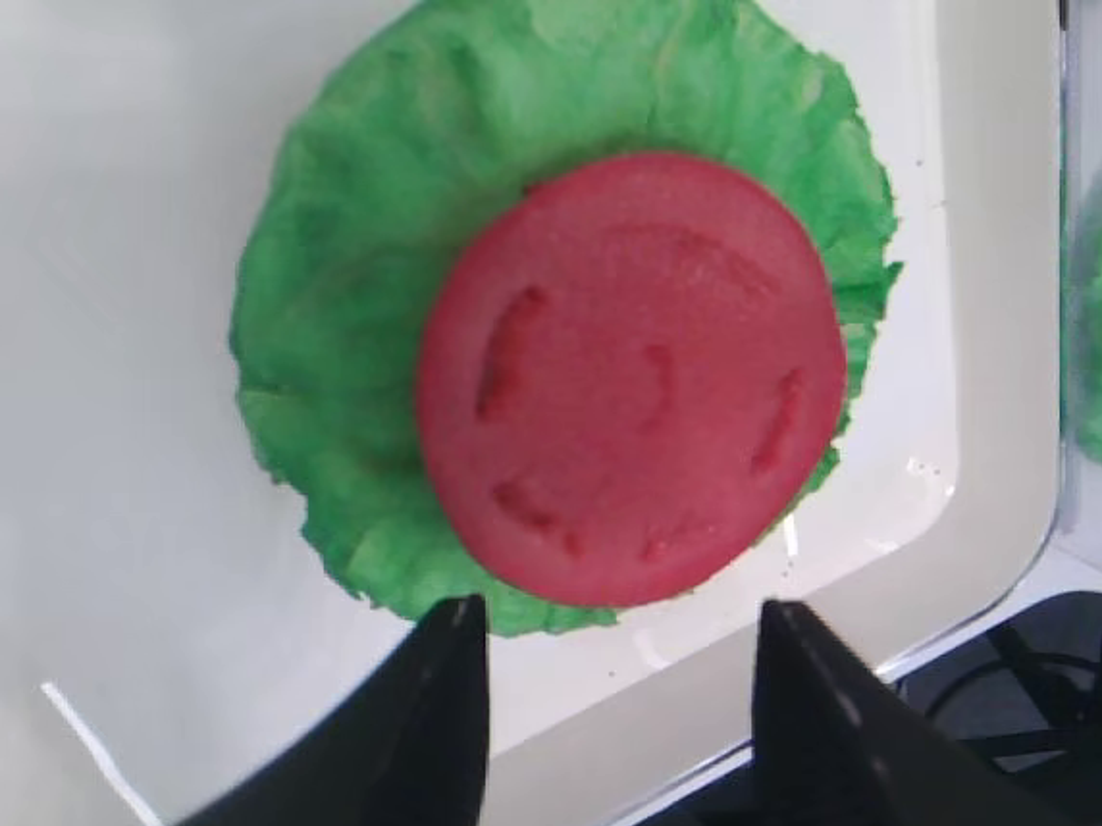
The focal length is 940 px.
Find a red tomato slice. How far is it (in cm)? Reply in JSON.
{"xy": [634, 376], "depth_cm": 15.7}
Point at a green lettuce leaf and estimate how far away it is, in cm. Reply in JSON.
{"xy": [365, 253], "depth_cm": 14.3}
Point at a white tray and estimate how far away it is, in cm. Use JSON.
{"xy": [153, 386], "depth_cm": 15.7}
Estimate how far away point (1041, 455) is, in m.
0.230
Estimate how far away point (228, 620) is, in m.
0.177
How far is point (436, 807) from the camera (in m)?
0.092
